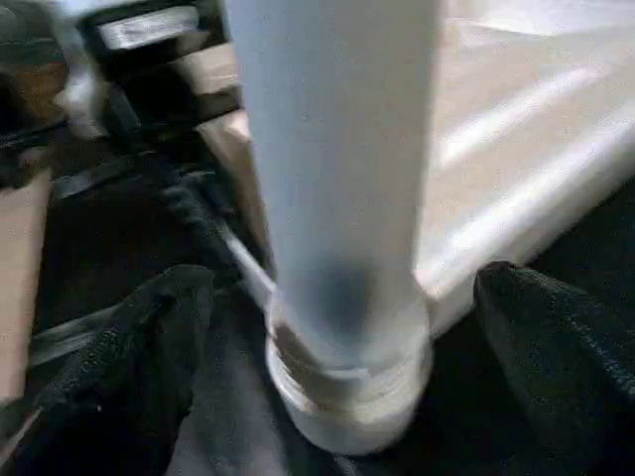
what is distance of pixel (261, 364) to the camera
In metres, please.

About 0.183 metres

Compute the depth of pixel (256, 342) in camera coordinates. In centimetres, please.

About 19.2 centimetres

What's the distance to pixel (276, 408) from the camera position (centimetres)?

About 16.7 centimetres

